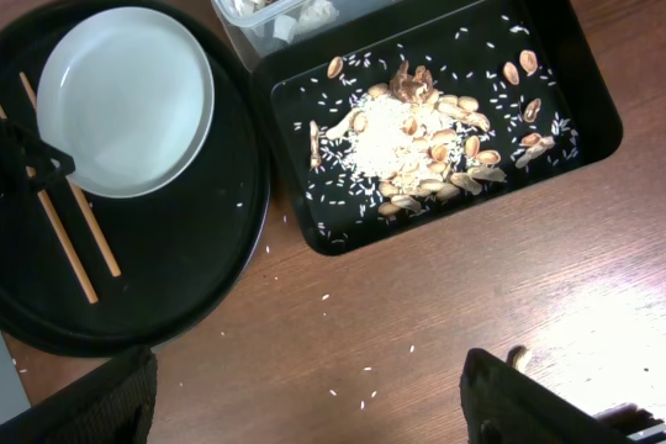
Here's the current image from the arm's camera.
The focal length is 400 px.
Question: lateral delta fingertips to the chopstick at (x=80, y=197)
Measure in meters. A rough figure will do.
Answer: 0.23 m left to line up with the chopstick at (x=80, y=197).

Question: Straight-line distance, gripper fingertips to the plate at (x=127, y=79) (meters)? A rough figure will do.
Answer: It measures 0.41 m.

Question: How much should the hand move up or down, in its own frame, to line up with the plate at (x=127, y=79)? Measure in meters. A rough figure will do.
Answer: For the arm to point straight at the plate at (x=127, y=79), its up/down shift in the gripper frame is 0.03 m up.

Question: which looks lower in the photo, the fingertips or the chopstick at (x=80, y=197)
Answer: The fingertips are lower in the photo.

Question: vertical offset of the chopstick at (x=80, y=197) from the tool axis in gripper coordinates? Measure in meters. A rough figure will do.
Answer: The gripper's vertical error to the chopstick at (x=80, y=197), expressed in its own frame, is 0.08 m down.

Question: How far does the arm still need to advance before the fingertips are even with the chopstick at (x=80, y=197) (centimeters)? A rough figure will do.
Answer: Roughly 31 cm ahead of the tips.

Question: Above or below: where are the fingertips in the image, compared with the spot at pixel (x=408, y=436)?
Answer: The fingertips appear above the spot at pixel (x=408, y=436) in the image.

